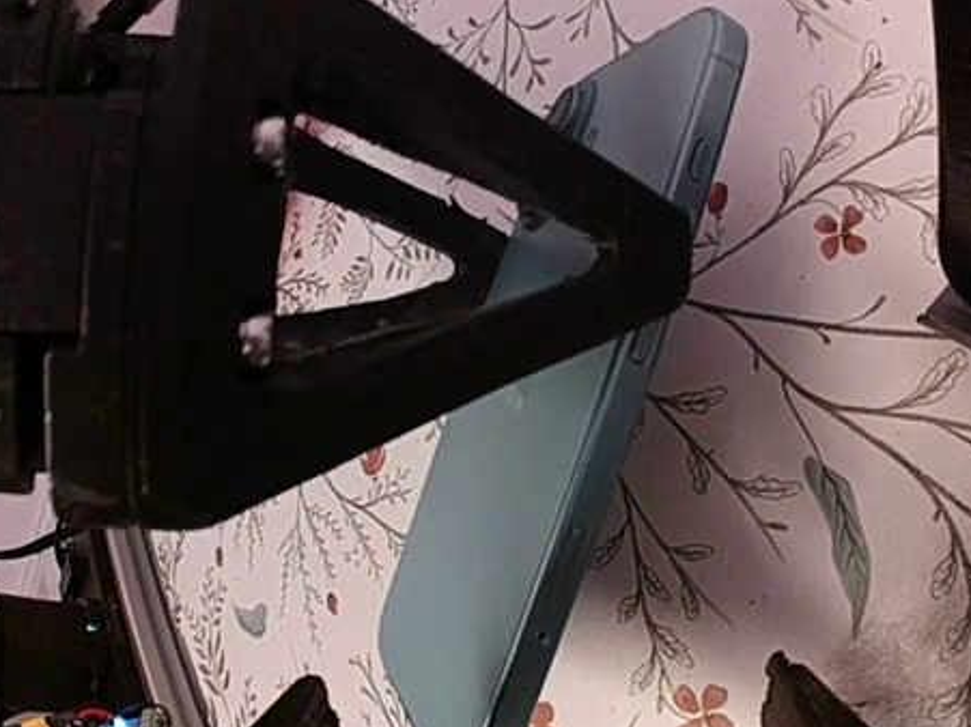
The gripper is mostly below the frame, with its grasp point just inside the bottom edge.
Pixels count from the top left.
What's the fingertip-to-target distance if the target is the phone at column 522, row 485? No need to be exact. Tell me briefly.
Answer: 0.04 m from the fingertips.
